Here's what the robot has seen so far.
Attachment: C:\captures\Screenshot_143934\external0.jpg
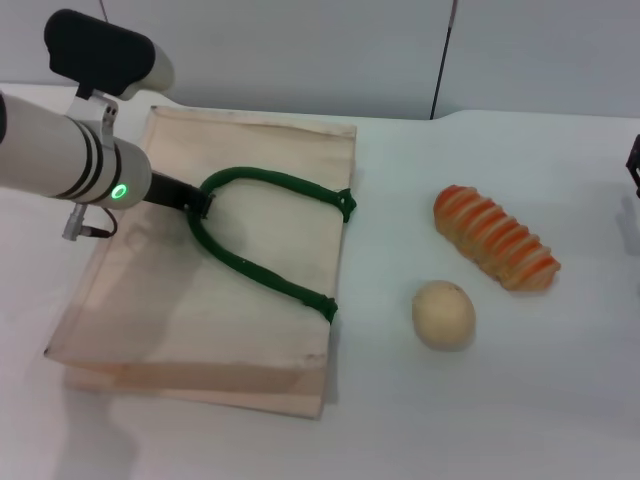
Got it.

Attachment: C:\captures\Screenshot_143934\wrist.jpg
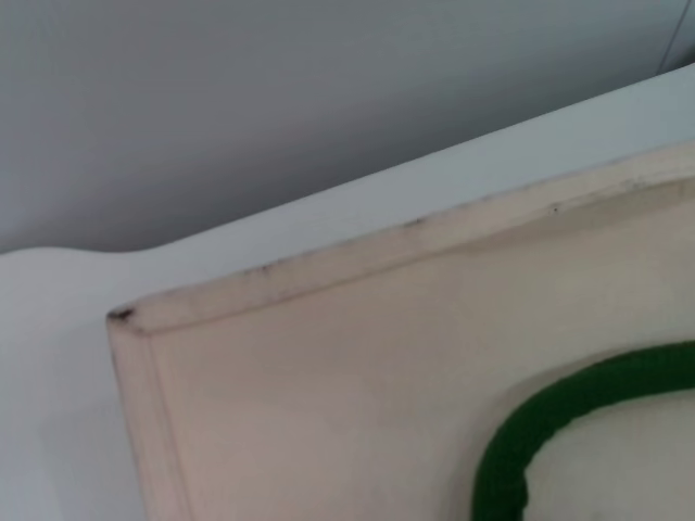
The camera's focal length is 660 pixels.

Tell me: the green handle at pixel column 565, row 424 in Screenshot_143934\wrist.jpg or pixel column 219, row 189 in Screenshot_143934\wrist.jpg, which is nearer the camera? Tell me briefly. The green handle at pixel column 565, row 424 in Screenshot_143934\wrist.jpg is in front.
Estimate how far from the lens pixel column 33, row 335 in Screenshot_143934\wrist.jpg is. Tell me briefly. 0.279 m.
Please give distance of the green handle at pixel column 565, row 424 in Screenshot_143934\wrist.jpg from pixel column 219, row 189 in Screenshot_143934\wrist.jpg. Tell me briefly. They're about 0.184 m apart.
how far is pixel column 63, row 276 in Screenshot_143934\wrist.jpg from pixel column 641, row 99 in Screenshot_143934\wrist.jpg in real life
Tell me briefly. Straight line: 0.288 m.
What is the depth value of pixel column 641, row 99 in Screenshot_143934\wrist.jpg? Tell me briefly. I'd say 0.333 m.
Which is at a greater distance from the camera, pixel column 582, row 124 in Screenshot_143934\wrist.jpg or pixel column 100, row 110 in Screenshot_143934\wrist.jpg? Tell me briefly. It's pixel column 582, row 124 in Screenshot_143934\wrist.jpg.
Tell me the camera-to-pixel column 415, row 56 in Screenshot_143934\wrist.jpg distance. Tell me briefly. About 0.309 m.
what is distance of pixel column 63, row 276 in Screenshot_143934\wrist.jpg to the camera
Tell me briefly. 0.295 m from the camera.
